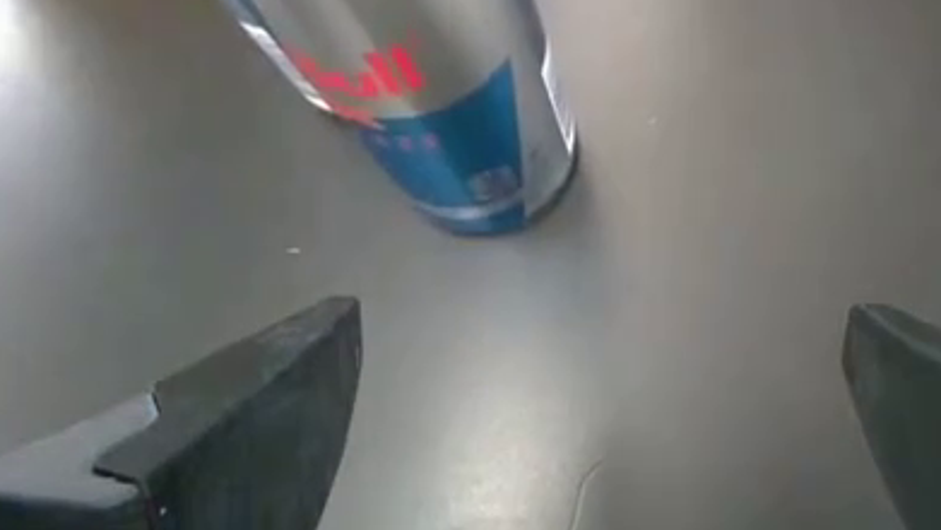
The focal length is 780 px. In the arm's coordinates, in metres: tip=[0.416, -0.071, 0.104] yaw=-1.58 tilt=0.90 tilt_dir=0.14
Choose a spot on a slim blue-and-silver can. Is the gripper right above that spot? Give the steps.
Slim blue-and-silver can: at (371, 6)
Where the gripper would land: (650, 473)
Offset right in the picture ≈ -0.035 m
Offset up in the picture ≈ 0.056 m
Picture right, in the arm's axes = (cos(yaw), sin(yaw)) = (cos(-1.58), sin(-1.58)) = (-0.009, -1.000)
Picture up, in the arm's axes = (-sin(yaw), cos(yaw)) = (1.000, -0.009)
Move = offset right · picture right + offset up · picture up = -0.035 · (-0.009, -1.000) + 0.056 · (1.000, -0.009) = (0.056, 0.034) m
New position = tip + move = (0.416, -0.071) + (0.056, 0.034) = (0.472, -0.037) m
Length of the move = √(0.056² + 0.034²) = 0.066 m
Lined up (within 0.02 m)? 0.066 ≥ 0.02, so no
